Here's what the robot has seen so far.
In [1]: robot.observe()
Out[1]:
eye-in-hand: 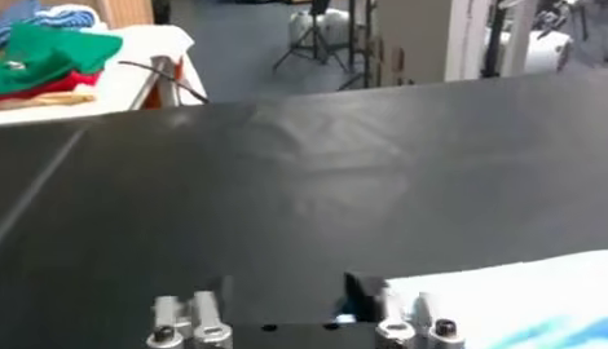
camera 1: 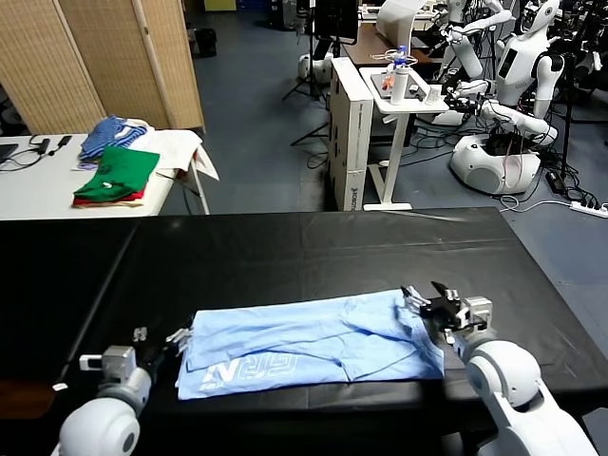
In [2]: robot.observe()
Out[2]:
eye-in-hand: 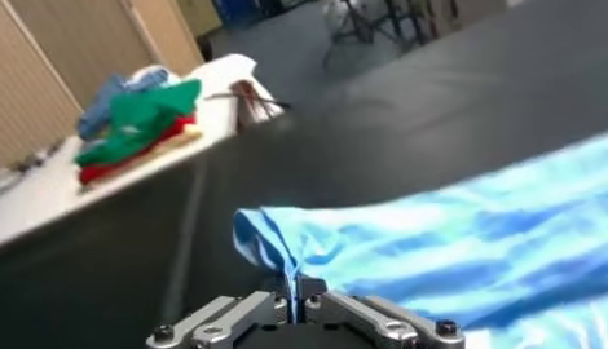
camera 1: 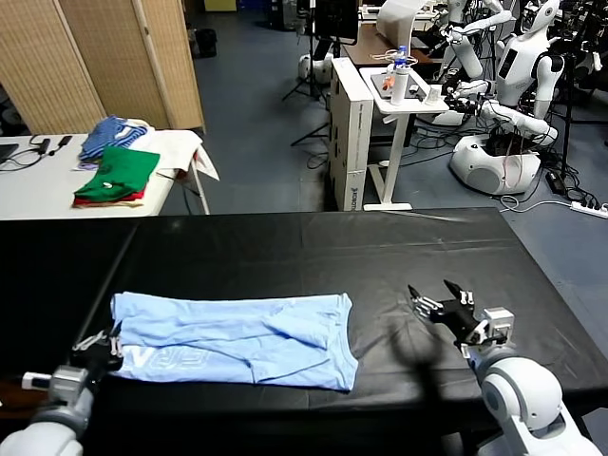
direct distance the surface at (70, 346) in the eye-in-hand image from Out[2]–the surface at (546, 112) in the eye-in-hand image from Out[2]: 47.2 cm
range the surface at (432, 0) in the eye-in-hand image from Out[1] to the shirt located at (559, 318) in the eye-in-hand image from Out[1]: 126.2 cm
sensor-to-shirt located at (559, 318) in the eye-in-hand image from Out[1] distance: 23.1 cm
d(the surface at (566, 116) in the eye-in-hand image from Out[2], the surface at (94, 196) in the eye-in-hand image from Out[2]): 63.8 cm
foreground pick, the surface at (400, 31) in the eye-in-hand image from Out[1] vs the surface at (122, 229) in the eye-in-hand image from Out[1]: the surface at (122, 229) in the eye-in-hand image from Out[1]
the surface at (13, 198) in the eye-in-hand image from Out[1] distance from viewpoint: 38.5 cm
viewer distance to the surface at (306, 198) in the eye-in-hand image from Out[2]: 41.7 cm
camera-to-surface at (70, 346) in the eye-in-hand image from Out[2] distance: 37.3 cm
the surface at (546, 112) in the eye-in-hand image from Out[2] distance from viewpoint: 37.5 cm
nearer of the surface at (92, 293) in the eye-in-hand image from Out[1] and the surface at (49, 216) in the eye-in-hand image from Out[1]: the surface at (92, 293) in the eye-in-hand image from Out[1]
